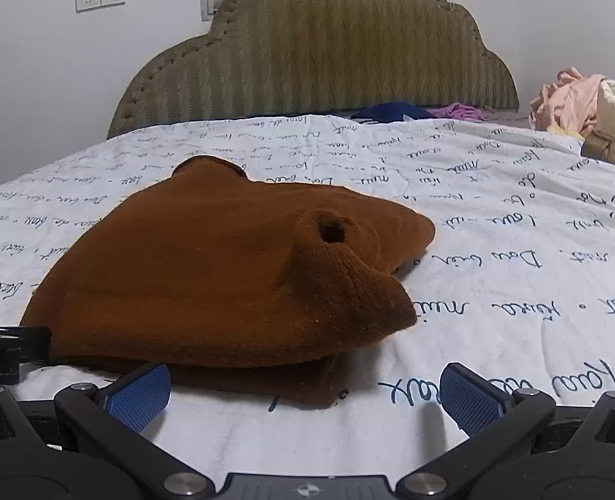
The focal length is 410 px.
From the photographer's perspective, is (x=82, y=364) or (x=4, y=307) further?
(x=4, y=307)

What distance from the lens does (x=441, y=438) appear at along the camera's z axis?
0.455 feet

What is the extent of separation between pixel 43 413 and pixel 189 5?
5.003ft

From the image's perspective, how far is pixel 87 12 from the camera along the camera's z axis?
3.505ft

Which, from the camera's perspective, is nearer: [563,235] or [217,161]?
[563,235]

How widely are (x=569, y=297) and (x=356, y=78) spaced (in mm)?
1560

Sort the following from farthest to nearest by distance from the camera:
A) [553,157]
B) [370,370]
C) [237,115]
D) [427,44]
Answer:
[427,44], [237,115], [553,157], [370,370]

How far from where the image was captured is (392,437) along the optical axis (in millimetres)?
142

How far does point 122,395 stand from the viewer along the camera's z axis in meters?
0.10

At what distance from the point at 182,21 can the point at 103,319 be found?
4.606ft

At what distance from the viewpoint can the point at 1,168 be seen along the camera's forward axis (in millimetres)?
1090

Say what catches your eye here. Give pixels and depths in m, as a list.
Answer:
- brown garment (213,280): 0.208 m

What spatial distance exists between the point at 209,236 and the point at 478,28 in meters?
2.20

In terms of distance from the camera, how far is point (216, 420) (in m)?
0.15

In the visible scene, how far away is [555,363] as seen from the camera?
0.17 metres

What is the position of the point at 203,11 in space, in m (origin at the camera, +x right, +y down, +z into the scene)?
(-0.374, -0.867, 1.267)

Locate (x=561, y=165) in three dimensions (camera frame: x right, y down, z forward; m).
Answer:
(0.342, -0.118, 0.468)

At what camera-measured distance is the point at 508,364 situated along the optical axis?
0.571 feet
